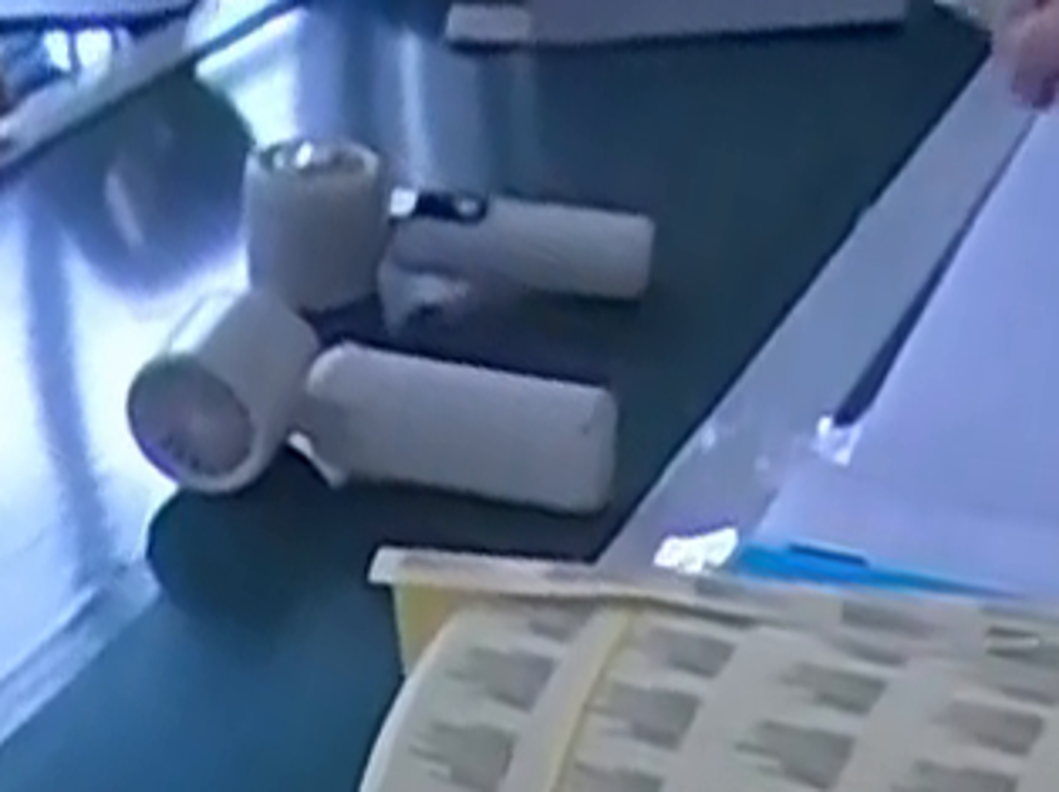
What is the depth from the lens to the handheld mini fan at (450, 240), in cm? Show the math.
Opposite edges: (243, 224), (654, 224)
Actual size parallel to the image plane ≈ 16.1 cm
Size in pixels = 654 - 243 = 411 px
Focal length ≈ 2190 px
Distance = focal length · actual size / size in pixels = 2190 · 16.1 / 411 = 85.8 cm
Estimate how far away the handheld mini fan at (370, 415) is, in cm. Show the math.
Opposite edges: (130, 384), (616, 412)
Actual size parallel to the image plane ≈ 15.9 cm
Size in pixels = √((616 - 130)² + (412 - 384)²) = 487 px
Distance = focal length · actual size / size in pixels = 2190 · 15.9 / 487 = 71.5 cm
